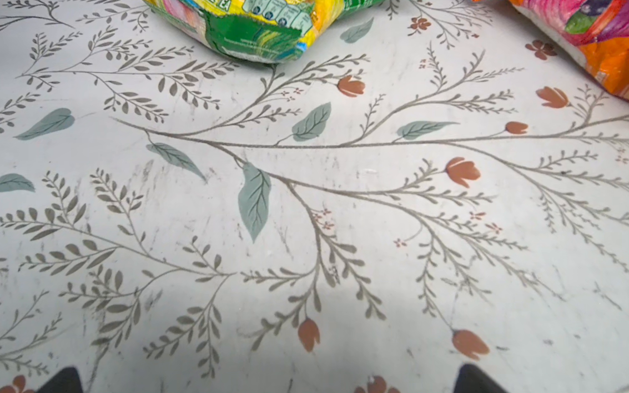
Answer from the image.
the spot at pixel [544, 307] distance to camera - 6 in
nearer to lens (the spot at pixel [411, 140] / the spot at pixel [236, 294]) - The spot at pixel [236, 294]
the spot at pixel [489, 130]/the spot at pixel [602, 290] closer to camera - The spot at pixel [602, 290]
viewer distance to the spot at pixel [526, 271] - 6 in
